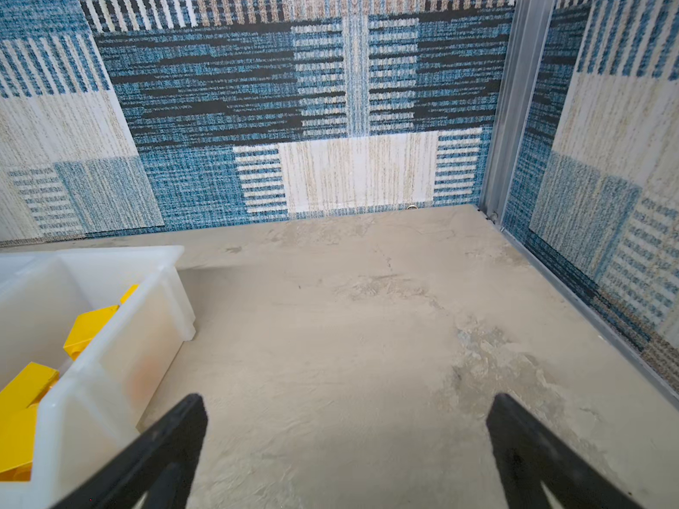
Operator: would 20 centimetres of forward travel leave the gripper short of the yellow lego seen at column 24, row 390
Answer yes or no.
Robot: No.
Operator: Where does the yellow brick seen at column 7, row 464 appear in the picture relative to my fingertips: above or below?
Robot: Below.
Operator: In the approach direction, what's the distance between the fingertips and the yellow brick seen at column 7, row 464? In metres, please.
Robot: ~0.038 metres.
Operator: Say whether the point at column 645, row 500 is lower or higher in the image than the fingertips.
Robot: Lower.
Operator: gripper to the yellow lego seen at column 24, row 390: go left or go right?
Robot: Left.
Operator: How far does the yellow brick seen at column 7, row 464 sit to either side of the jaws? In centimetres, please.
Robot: Left 19.6 centimetres.
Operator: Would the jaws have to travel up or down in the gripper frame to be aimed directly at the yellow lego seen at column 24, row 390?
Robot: Down.
